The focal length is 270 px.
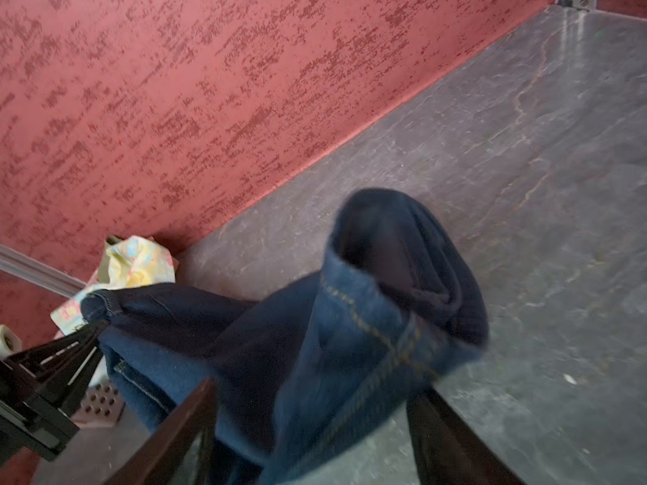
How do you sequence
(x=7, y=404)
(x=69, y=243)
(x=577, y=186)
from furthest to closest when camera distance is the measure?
1. (x=69, y=243)
2. (x=577, y=186)
3. (x=7, y=404)

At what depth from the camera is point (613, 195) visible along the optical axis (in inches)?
10.05

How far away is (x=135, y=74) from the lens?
41.6 centimetres

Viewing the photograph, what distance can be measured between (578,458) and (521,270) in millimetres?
129

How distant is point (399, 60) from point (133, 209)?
0.61 m

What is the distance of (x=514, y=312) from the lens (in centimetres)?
24.7

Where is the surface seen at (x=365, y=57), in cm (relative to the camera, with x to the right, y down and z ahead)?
(7.0, -29.5, 46.0)

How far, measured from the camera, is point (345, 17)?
0.42m

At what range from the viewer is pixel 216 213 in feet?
2.07

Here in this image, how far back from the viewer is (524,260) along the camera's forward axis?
26.4 cm

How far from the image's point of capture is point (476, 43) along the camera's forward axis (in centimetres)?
47.7

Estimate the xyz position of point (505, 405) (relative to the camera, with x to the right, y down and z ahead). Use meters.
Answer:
(0.137, 0.116, 0.219)

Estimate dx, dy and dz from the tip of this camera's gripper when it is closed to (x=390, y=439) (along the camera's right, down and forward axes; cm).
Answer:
(6.3, 11.1, 14.7)

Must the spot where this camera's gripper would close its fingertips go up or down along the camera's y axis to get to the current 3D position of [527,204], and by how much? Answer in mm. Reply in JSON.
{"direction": "up", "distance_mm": 84}

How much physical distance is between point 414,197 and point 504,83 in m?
0.20

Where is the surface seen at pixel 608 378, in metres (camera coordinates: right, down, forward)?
(0.194, 0.087, 0.200)

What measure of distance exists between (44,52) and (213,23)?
10.09 inches

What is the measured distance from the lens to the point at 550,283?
0.24 meters

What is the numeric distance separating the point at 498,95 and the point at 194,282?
59.8 cm

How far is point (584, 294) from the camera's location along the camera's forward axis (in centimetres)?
23.0

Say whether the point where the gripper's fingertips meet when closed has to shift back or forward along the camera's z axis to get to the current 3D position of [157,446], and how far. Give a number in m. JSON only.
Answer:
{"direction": "back", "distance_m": 0.032}

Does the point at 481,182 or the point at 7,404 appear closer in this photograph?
the point at 7,404

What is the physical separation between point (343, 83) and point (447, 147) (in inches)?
8.61

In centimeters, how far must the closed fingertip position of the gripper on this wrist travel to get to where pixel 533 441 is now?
20.3

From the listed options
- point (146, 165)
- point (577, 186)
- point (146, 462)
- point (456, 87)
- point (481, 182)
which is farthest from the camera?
point (146, 165)

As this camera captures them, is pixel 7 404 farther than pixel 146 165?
No

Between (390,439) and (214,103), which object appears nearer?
(390,439)
